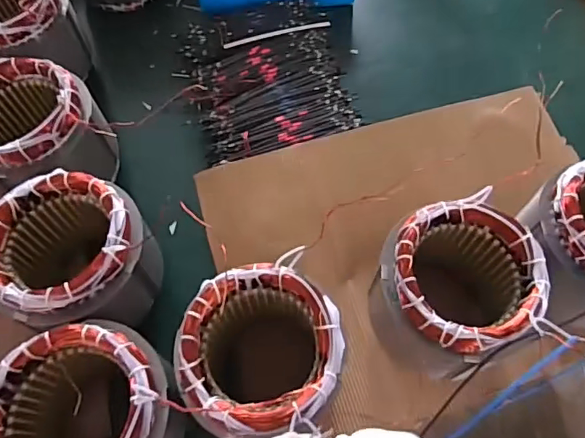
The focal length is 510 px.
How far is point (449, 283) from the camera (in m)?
0.459
